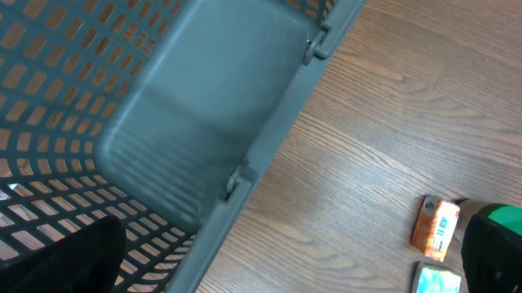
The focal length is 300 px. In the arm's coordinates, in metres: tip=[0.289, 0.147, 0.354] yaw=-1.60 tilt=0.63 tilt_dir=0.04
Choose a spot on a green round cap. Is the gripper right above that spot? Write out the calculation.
Green round cap: pixel (509, 215)
Going straight down, the gripper lands at: (295, 191)
Gap right in the image ≈ 0.251 m
Gap up in the image ≈ -0.023 m
Image right, in the arm's axes = (cos(yaw), sin(yaw)) = (cos(-1.60), sin(-1.60)) = (-0.029, -1.000)
Image up, in the arm's axes = (-sin(yaw), cos(yaw)) = (1.000, -0.029)
Move = gap right × image right + gap up × image up = 0.251 × (-0.029, -1.000) + (-0.023) × (1.000, -0.029) = (-0.030, -0.250) m
New position = tip + move = (0.289, 0.147) + (-0.030, -0.250) = (0.259, -0.103) m
Length of the move = √((-0.030)² + (-0.250)²) = 0.252 m
Lined up (within 0.02 m)? 0.252 ≥ 0.02, so no
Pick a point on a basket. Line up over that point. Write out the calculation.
Basket: pixel (159, 56)
Going straight down, the gripper lands at: (295, 191)
Gap right in the image ≈ -0.212 m
Gap up in the image ≈ 0.202 m
Image right, in the arm's axes = (cos(yaw), sin(yaw)) = (cos(-1.60), sin(-1.60)) = (-0.029, -1.000)
Image up, in the arm's axes = (-sin(yaw), cos(yaw)) = (1.000, -0.029)
Move = gap right × image right + gap up × image up = -0.212 × (-0.029, -1.000) + 0.202 × (1.000, -0.029) = (0.208, 0.206) m
New position = tip + move = (0.289, 0.147) + (0.208, 0.206) = (0.497, 0.353) m
Length of the move = √(0.208² + 0.206²) = 0.293 m
Lined up already (within 0.02 m)? 0.293 ≥ 0.02, so no
